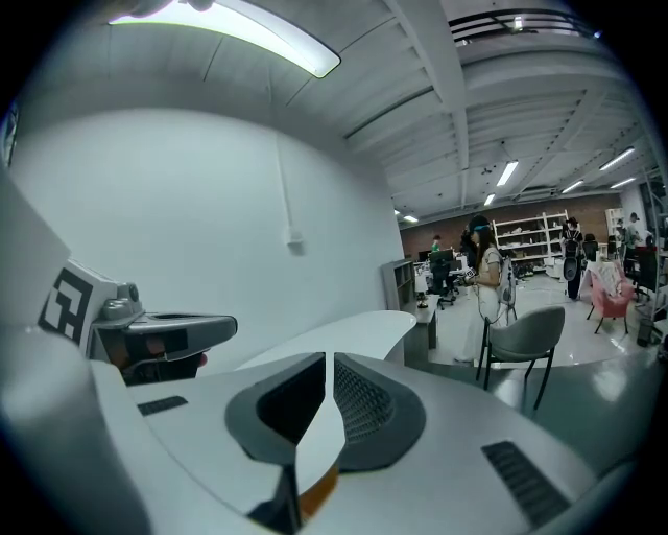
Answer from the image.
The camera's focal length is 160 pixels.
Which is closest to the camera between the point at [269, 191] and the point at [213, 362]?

the point at [213, 362]

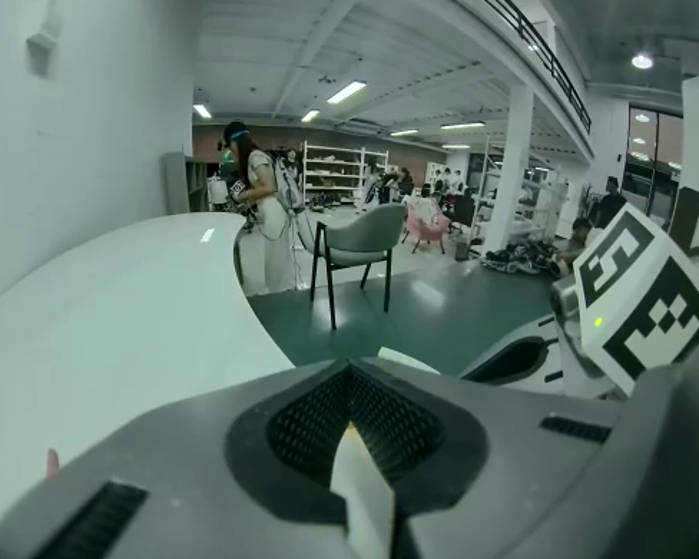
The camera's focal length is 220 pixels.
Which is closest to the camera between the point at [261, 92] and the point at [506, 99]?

the point at [506, 99]

